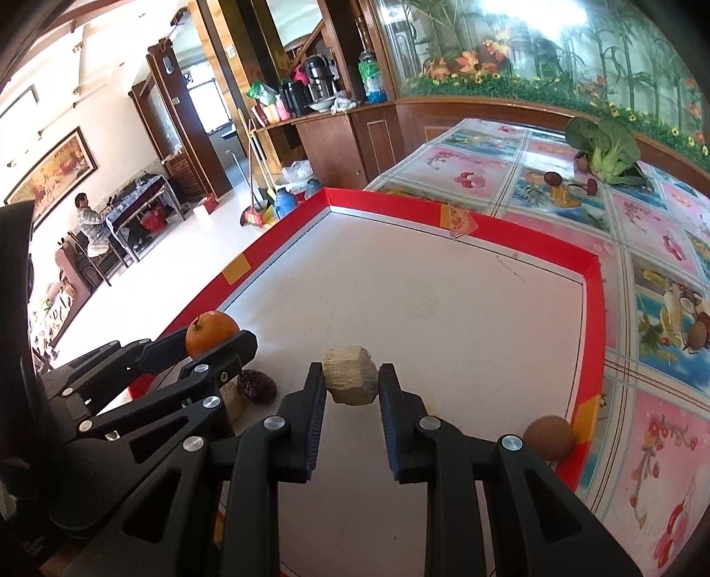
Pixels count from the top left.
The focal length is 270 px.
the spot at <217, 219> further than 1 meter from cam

Yes.

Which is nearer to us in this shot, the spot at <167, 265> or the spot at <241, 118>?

spot at <241, 118>

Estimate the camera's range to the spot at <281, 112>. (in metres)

1.36

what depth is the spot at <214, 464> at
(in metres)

0.06

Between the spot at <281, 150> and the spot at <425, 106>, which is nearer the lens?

spot at <425, 106>

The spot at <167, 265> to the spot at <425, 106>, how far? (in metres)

2.48

